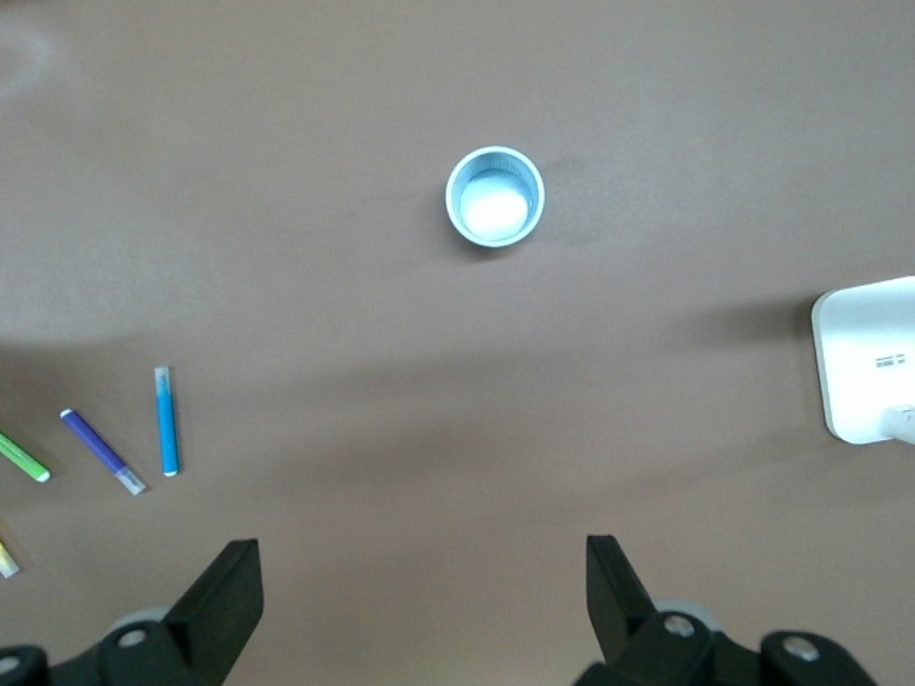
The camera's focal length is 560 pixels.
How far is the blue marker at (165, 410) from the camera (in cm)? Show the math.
Physical size: about 13.0 cm
Opposite edges: (162, 366), (171, 474)
Size in the image = sqrt((171 - 162)^2 + (474 - 366)^2) = 108 px
Distance from the camera = focal length * physical size / size in the image = 560 * 13.0 / 108 = 67.4 cm
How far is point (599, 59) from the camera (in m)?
0.569
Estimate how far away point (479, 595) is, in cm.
66.1
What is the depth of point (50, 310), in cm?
65.1
